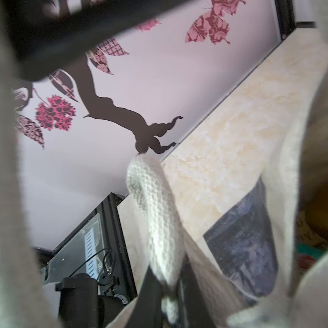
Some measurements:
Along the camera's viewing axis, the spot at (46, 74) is 3 inches out.
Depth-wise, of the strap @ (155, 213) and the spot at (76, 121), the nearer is the strap @ (155, 213).
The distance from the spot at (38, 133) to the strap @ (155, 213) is 19 inches.
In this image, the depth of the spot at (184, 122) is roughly 23 inches.
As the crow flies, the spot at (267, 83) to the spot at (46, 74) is 20 inches.
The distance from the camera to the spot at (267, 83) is 18 inches.
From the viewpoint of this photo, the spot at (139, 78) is 18 inches away.
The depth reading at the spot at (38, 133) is 18 inches.
